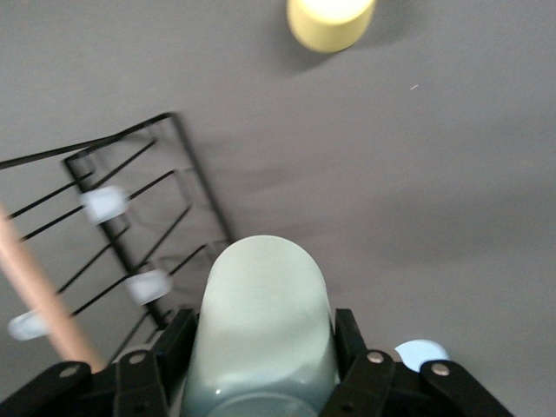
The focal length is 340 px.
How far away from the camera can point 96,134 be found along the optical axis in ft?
1.138

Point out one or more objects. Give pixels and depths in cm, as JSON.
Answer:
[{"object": "pale green cup", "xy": [261, 329], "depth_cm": 11.7}]

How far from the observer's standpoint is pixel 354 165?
34.6cm

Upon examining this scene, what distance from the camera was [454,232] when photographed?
365 millimetres

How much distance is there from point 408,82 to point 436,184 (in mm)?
108

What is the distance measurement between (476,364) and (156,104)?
0.485 meters

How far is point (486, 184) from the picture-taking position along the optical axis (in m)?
0.347

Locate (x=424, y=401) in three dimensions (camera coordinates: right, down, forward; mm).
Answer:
(43, 57, 99)

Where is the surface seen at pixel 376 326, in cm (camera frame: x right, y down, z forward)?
(11.7, 14.2, 40.8)

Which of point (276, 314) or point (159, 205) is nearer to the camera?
point (276, 314)

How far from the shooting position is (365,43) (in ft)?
1.014

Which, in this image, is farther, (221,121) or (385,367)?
(221,121)

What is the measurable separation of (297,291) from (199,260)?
0.888ft

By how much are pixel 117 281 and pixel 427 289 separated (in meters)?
0.367

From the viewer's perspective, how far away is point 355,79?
32.0 cm

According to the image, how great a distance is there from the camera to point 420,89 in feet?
1.049

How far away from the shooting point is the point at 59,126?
34.6cm

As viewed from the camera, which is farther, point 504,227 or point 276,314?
point 504,227
